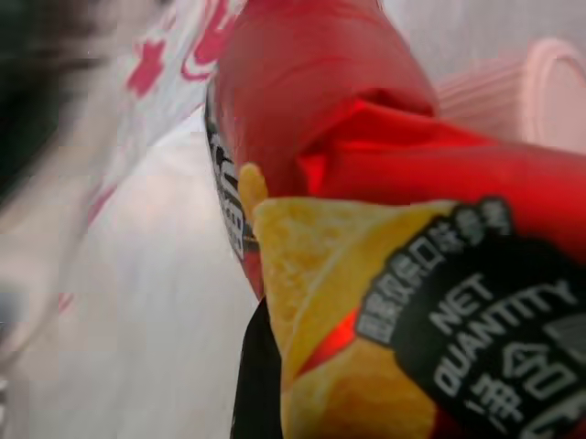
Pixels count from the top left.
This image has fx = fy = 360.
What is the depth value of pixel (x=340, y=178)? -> approximately 7.5 centimetres
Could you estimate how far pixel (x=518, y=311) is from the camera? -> approximately 6.3 centimetres
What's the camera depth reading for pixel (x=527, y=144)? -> approximately 7.0 centimetres
